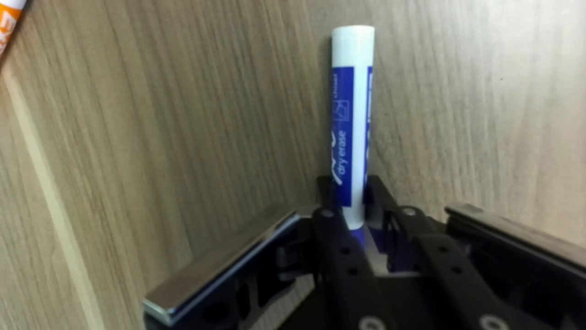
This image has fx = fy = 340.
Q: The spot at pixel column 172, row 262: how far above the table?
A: 0.000 m
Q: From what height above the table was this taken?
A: 0.173 m
